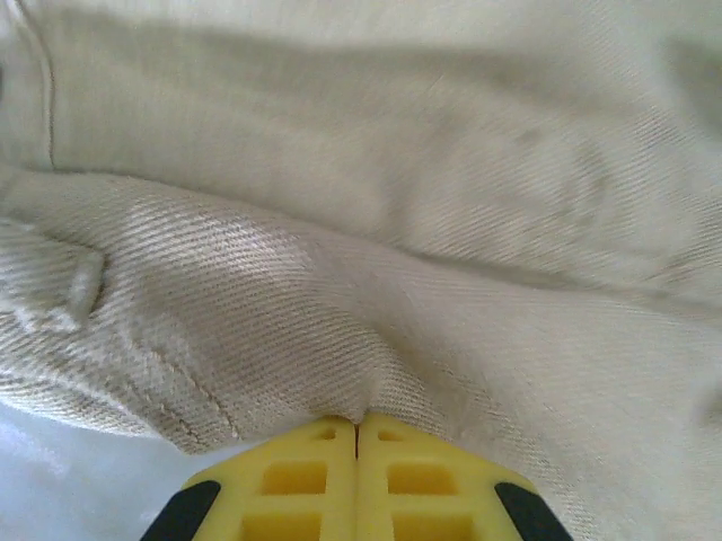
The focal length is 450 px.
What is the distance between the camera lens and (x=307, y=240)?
0.325 feet

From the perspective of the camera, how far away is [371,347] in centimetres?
9.7

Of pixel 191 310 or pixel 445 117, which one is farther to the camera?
pixel 445 117

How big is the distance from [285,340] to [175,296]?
0.024m

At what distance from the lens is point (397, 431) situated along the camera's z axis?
0.267ft

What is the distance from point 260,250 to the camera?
94mm

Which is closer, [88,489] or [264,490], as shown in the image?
[264,490]

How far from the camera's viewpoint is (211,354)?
0.088m

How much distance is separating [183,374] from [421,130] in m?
0.086

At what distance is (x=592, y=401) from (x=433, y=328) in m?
0.053

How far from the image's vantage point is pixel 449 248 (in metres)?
0.118

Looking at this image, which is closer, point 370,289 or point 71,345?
point 71,345

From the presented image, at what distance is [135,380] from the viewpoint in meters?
0.082

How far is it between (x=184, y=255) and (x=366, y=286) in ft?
0.134

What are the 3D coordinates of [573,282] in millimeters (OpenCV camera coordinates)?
(63, 2, 126)

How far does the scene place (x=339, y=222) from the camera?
11.4 cm

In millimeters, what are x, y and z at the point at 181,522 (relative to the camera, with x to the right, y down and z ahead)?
(-21, 31, 54)

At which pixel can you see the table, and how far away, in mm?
[68, 486], 110 mm

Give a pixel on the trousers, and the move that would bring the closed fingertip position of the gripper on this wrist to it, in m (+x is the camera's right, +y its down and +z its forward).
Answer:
(372, 259), offset (0.004, -0.038, 0.014)
